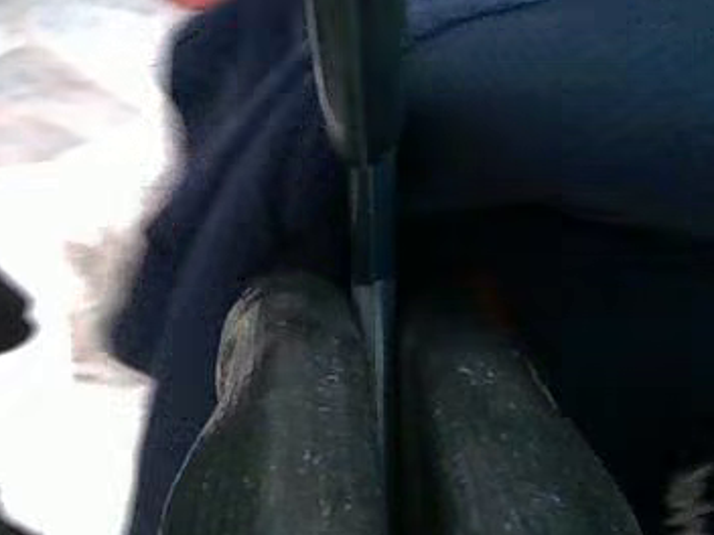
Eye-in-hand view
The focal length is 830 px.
How far apart, point to point, are the spot at pixel <376, 422> and the spot at pixel <599, 37>? Measure in millimetres. Answer in JSON.
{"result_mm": 40}
How far apart, point to point, are the spot at pixel <349, 3> and the spot at pixel <388, 300>? Measure in millimetres. Answer in JSON.
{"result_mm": 30}
How far apart, point to point, are the spot at pixel <293, 146> and the spot at pixel <311, 278>? Measure in millimetres. Answer in JSON.
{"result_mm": 16}
